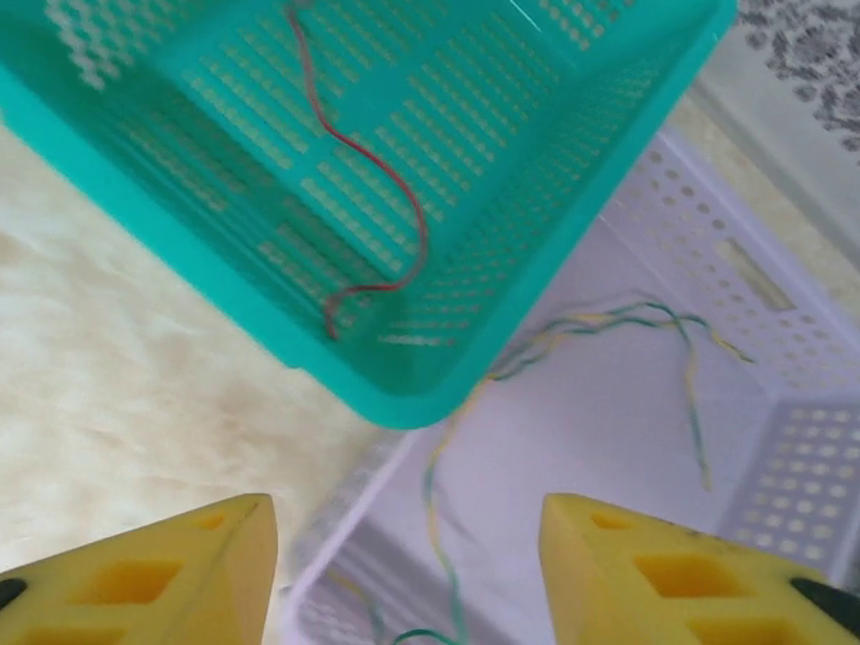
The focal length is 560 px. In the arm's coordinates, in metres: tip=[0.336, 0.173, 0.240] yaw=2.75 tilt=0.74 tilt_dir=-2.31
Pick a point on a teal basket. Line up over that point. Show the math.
Teal basket: pixel (511, 85)
Spot straight below the gripper: (280, 468)
Error right in the picture ≈ 0.146 m
Error up in the picture ≈ 0.260 m
Picture right, in the arm's axes = (cos(yaw), sin(yaw)) = (cos(2.75), sin(2.75)) = (-0.924, 0.382)
Picture up, in the arm's axes = (-sin(yaw), cos(yaw)) = (-0.382, -0.924)
Move = error right × picture right + error up × picture up = 0.146 × (-0.924, 0.382) + 0.260 × (-0.382, -0.924) = (-0.234, -0.184) m
New position = tip + move = (0.336, 0.173) + (-0.234, -0.184) = (0.102, -0.011) m
Distance to move = √((-0.234)² + (-0.184)²) = 0.298 m
Already lined up (within 0.02 m)? 0.298 ≥ 0.02, so no
